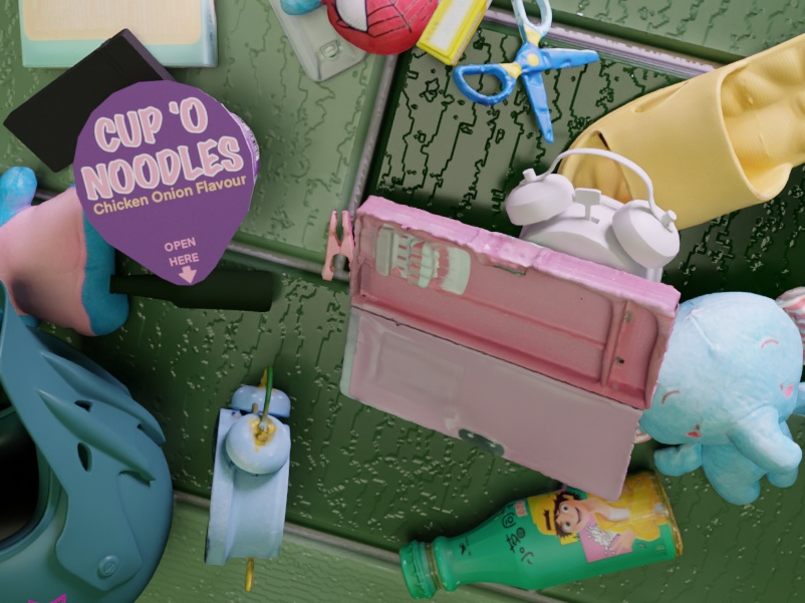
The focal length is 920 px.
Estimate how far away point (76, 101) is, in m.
0.684
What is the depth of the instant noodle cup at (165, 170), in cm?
66.5
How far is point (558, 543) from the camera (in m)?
0.683
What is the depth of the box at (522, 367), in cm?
66.8
